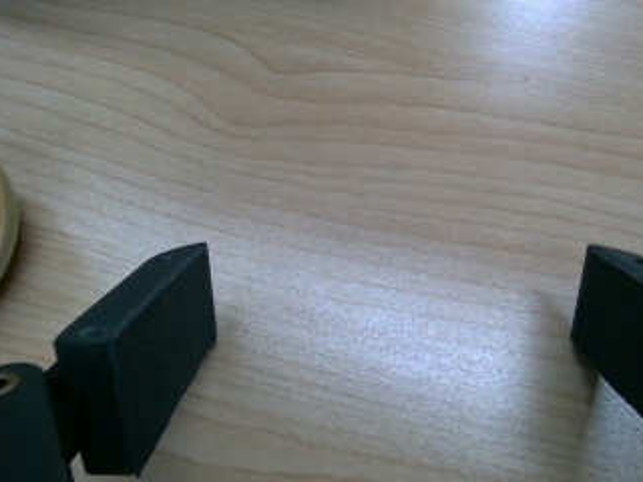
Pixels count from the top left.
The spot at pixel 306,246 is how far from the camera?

~15 cm

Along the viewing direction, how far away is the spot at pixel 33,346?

~14 cm

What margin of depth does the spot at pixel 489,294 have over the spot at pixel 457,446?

~2 cm

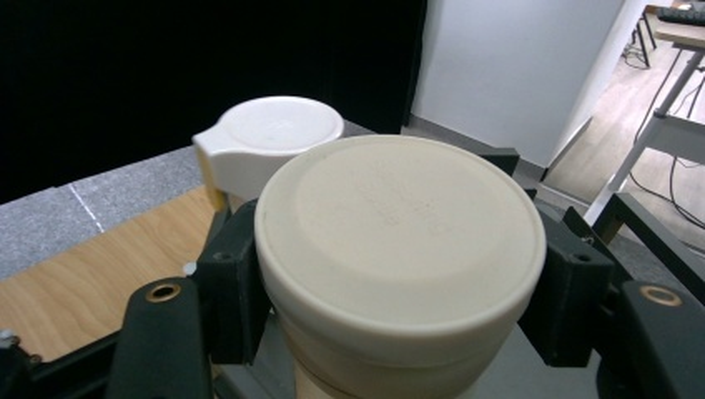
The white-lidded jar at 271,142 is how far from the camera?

~16 cm

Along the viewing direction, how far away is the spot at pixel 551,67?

~158 cm

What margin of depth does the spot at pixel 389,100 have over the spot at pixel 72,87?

~54 cm

